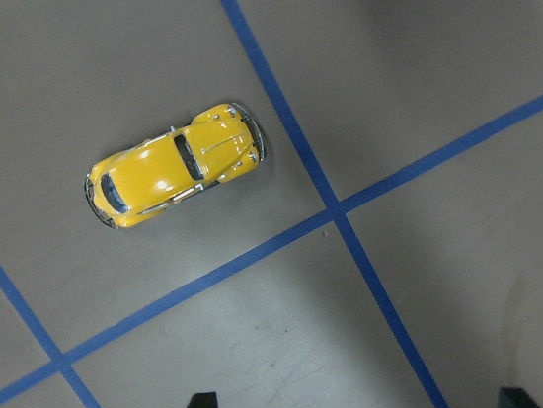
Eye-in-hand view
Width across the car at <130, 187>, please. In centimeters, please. It's about 4.5 centimeters across.
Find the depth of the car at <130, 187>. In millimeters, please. 312 millimeters or so.
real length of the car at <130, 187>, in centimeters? Around 13.4 centimeters, longest side.
